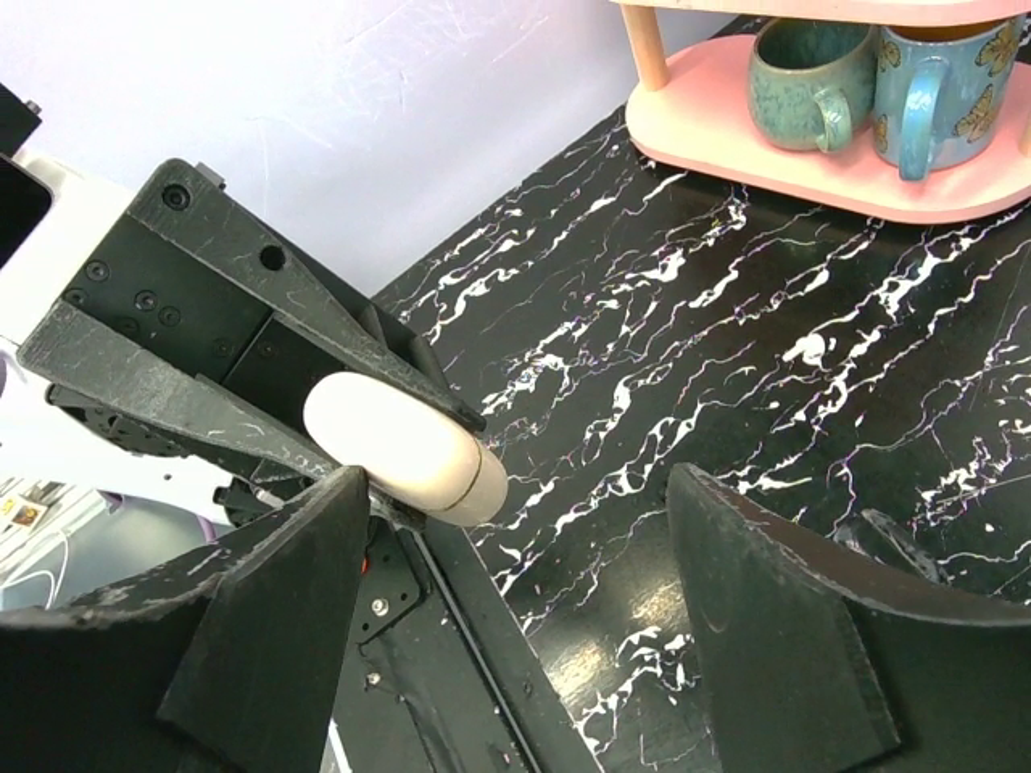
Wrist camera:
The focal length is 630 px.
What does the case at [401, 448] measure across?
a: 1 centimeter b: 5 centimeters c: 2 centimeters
c
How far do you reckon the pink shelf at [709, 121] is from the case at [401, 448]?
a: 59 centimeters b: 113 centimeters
a
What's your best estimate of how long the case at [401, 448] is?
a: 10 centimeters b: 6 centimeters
b
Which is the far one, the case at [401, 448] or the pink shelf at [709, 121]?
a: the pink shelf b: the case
a
